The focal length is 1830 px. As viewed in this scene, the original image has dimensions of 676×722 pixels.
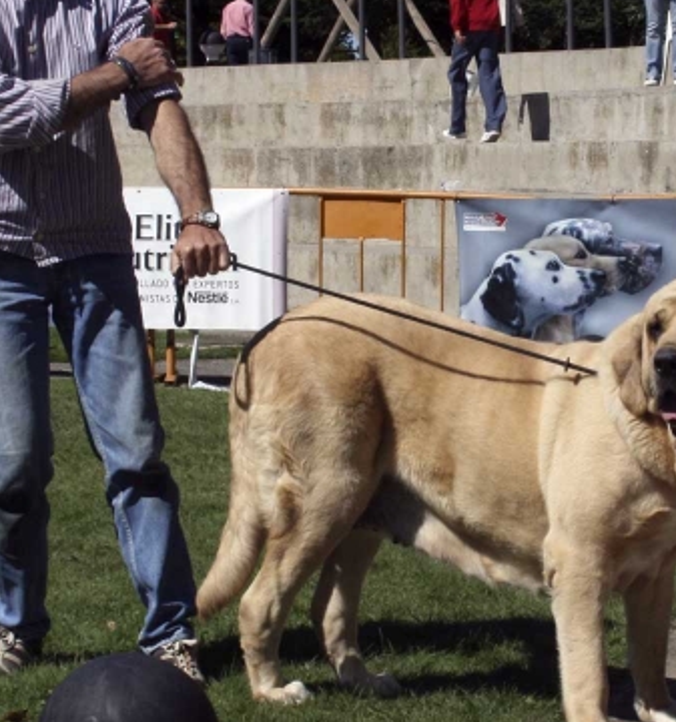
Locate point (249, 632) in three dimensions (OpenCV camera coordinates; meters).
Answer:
(-0.27, 0.83, 5.60)

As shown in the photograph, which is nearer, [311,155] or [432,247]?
[432,247]

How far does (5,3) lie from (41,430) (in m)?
1.30

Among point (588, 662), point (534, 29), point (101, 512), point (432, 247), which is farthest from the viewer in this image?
point (534, 29)

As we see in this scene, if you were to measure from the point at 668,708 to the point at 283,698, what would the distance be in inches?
46.1

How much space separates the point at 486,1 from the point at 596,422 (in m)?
13.0

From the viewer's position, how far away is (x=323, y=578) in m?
6.02

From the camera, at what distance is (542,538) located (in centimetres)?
539

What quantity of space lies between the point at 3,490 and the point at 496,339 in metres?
1.59

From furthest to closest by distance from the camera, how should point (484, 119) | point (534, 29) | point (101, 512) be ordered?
point (534, 29)
point (484, 119)
point (101, 512)

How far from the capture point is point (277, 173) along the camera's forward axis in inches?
779

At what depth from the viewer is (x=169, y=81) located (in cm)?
552

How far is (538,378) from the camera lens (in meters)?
5.55

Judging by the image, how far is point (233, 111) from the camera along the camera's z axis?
2176 centimetres

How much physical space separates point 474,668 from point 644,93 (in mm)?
12247

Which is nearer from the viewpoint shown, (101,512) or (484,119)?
(101,512)

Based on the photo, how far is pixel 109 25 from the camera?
223 inches

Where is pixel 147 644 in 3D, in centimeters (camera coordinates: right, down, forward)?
(-59, 88, 569)

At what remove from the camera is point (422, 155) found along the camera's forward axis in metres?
17.9

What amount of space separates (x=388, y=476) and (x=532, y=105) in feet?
44.1

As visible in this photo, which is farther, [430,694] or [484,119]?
[484,119]

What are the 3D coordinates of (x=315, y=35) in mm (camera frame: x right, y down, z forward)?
(-402, -5955, 33514)

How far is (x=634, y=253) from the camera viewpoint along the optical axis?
42.5ft
